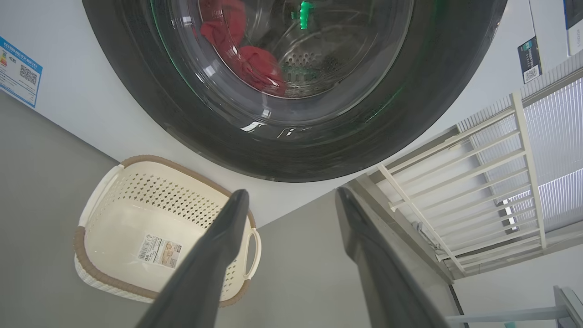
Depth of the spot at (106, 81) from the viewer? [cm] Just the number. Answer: 35.7
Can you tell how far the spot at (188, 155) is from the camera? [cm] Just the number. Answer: 45.0
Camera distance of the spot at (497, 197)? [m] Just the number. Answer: 1.515
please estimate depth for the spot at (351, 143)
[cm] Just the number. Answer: 36.1
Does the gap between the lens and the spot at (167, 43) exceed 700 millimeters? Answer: no
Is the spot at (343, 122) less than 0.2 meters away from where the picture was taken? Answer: no
